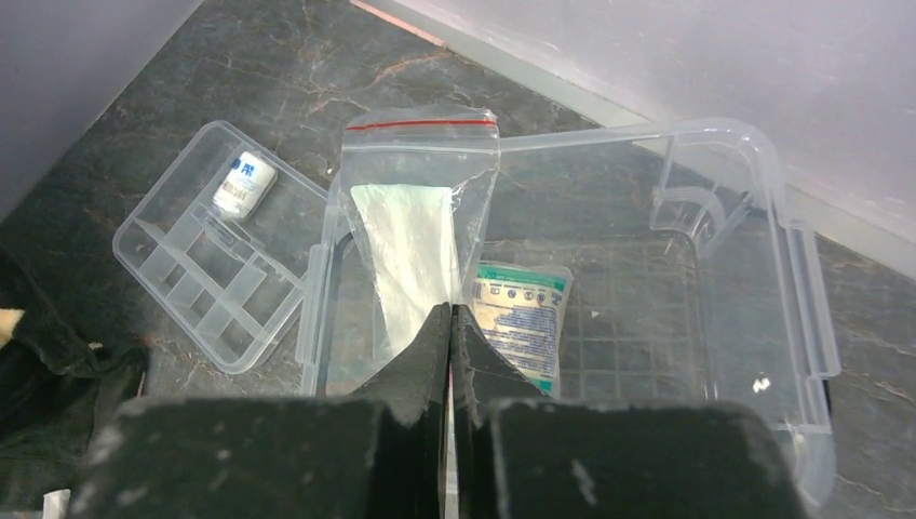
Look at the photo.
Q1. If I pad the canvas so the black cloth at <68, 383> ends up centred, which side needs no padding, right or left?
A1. right

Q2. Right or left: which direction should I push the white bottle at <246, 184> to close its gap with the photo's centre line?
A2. right

